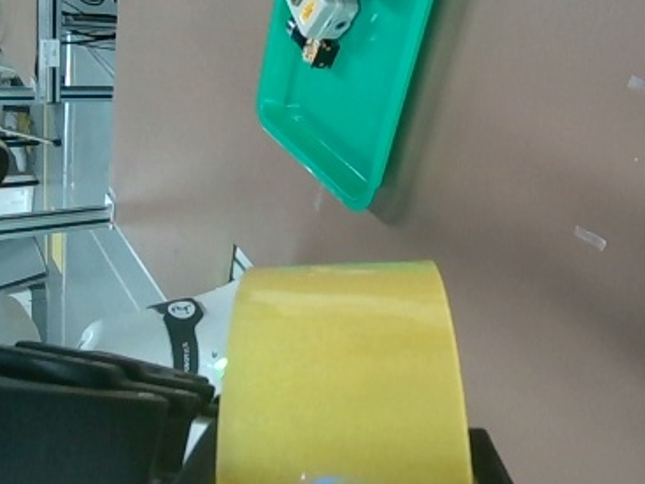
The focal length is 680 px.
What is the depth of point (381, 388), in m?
0.140
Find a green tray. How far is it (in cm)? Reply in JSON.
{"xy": [335, 114], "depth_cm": 79.8}
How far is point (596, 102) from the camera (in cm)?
53.6
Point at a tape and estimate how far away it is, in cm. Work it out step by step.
Position in the image: (344, 446)
Opposite edges: (219, 447), (468, 447)
Size in the image = 468 − 219 = 249 px
Real size ≈ 4.9 cm
Depth = focal length × real size / size in the image = 680 × 4.9 / 249 = 13.4 cm
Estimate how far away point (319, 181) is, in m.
0.854
